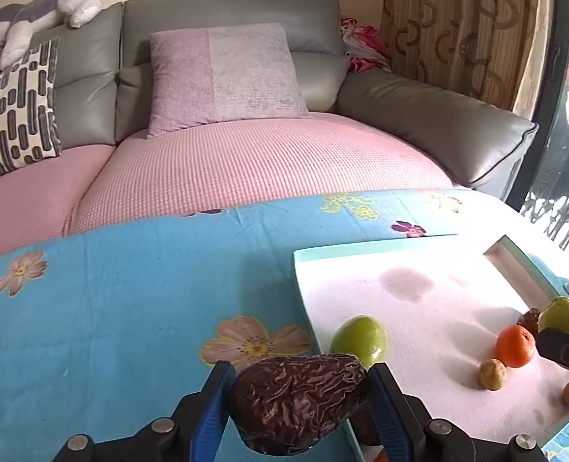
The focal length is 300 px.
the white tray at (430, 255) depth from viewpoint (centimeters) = 31
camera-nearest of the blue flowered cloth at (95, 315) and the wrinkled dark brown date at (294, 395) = wrinkled dark brown date
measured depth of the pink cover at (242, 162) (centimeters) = 50
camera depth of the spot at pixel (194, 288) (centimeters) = 27
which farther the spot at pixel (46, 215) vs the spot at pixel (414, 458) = spot at pixel (46, 215)
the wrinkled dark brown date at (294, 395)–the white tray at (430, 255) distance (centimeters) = 27
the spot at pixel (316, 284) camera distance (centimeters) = 27
